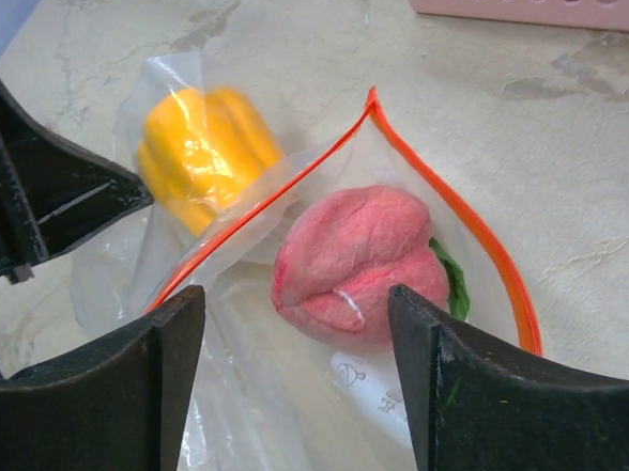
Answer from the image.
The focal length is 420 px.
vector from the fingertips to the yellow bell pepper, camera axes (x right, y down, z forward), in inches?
(-1.7, -2.6, 2.2)
